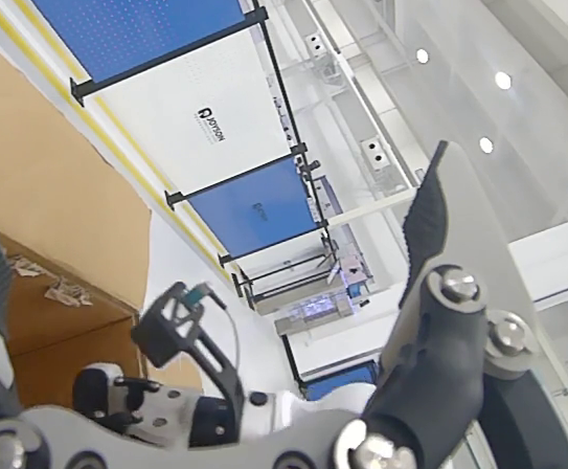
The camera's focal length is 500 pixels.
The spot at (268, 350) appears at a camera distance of 5.877 meters.
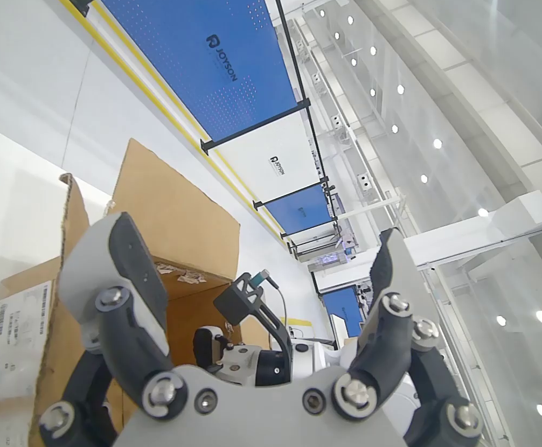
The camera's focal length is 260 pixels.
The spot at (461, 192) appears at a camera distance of 6.081 meters.
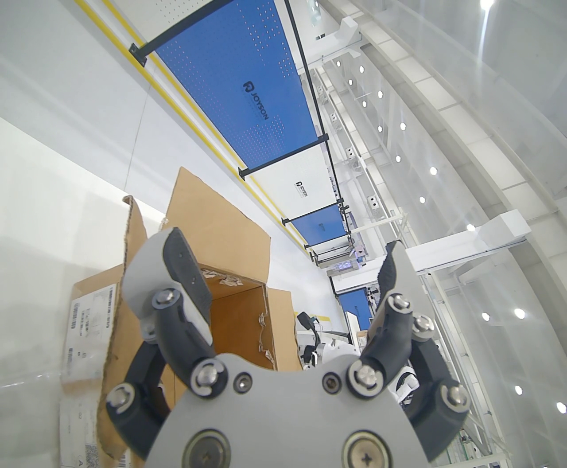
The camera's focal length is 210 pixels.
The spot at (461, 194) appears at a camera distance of 5.649 meters.
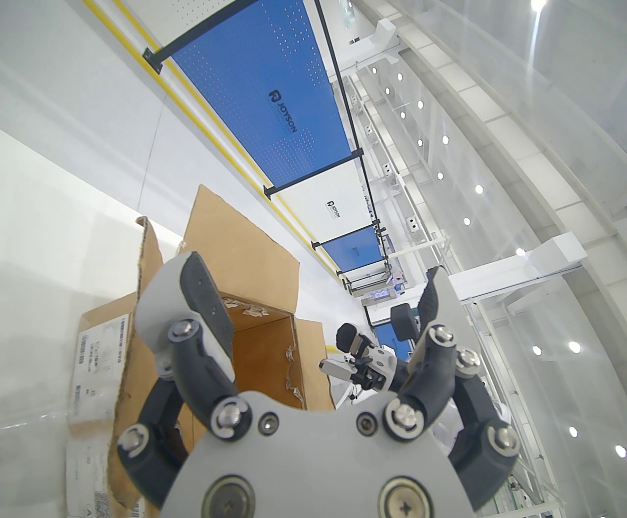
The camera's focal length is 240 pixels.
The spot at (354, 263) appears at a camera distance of 4.579 meters.
